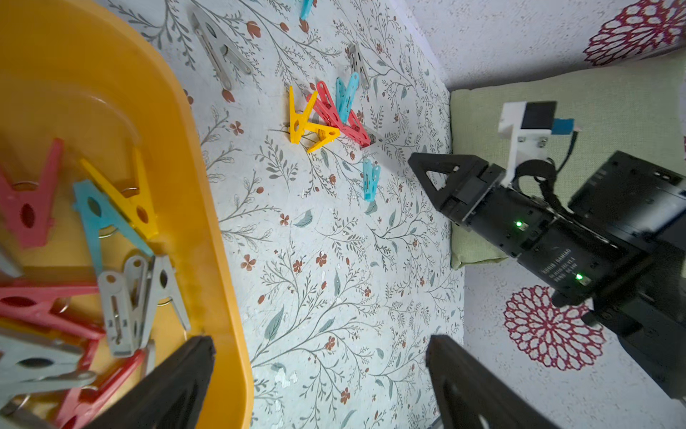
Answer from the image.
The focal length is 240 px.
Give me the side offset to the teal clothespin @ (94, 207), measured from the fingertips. left by 5.4 inches
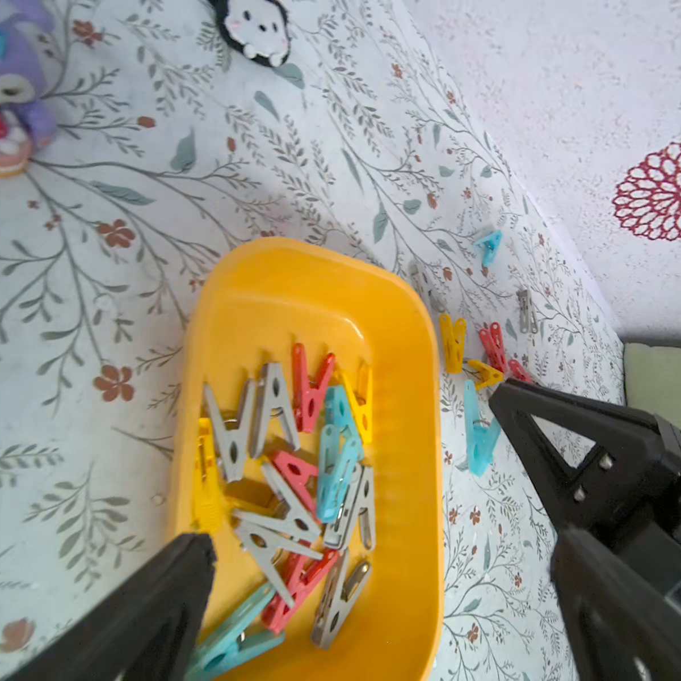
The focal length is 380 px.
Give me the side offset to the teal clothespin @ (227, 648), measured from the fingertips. left by 3.5 inches
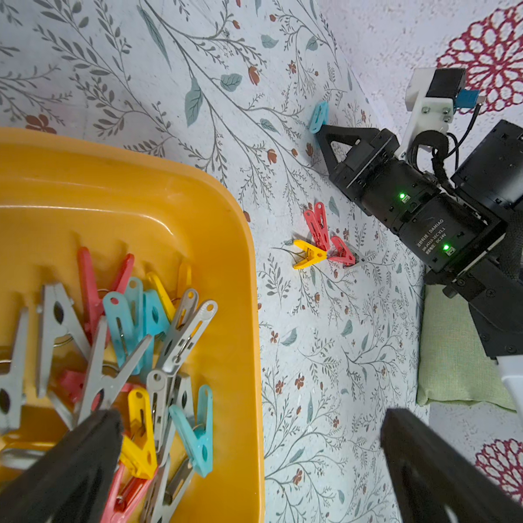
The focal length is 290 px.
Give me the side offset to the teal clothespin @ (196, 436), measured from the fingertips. left by 1.7 inches
